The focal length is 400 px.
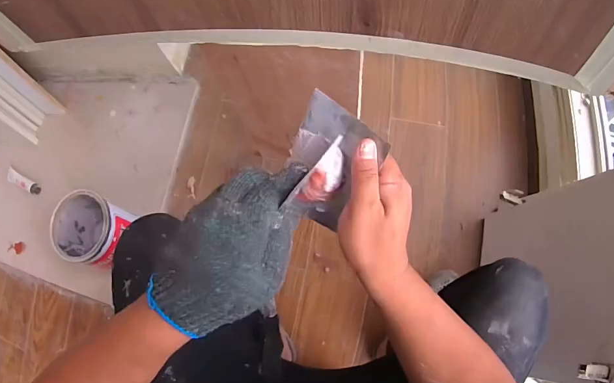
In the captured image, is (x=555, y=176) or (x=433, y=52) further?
(x=555, y=176)

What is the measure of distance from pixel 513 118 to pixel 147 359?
3.276 feet

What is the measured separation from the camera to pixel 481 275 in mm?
446

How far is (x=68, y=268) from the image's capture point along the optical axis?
3.047 ft

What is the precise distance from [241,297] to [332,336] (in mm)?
623

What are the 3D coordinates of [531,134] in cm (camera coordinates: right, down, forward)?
(58.7, -14.4, 90.7)

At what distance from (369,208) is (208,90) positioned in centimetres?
82.9

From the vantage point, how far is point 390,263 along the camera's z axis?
0.33 metres

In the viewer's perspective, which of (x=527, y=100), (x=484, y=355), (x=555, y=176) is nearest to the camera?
(x=484, y=355)

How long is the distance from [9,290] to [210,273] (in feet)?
3.49

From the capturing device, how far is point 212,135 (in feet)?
3.26

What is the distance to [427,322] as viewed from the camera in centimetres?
33.9

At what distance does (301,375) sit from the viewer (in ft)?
1.47

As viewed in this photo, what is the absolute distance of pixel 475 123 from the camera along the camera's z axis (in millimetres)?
954

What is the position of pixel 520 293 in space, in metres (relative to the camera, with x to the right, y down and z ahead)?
(0.248, 0.113, 0.399)

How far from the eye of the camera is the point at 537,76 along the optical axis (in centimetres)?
33.7

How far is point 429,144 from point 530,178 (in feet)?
0.93

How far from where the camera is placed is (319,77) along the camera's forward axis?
54.7 cm

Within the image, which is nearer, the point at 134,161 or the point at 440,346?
the point at 440,346

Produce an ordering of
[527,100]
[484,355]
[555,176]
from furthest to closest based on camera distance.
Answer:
[527,100] → [555,176] → [484,355]

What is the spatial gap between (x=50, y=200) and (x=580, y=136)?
4.455ft

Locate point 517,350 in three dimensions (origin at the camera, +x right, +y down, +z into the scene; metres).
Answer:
(0.244, 0.174, 0.380)

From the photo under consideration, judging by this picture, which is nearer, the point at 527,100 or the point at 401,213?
the point at 401,213
